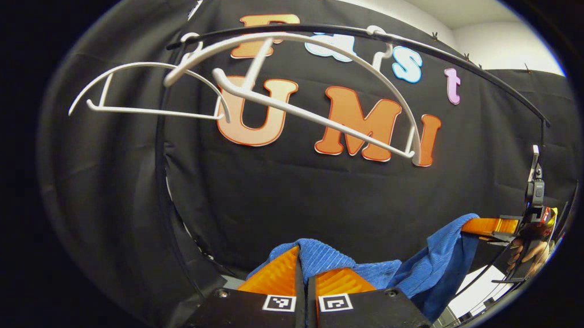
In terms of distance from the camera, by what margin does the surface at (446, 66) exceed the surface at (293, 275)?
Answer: By about 0.518 m.
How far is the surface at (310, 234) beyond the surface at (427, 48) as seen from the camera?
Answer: It's 0.672 m deeper.
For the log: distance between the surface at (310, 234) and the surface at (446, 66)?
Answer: Roughly 1.315 m in a straight line.
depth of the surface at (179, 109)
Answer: 0.653 m.
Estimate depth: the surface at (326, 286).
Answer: Looks like 0.084 m.
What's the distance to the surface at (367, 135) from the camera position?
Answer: Roughly 0.703 m.
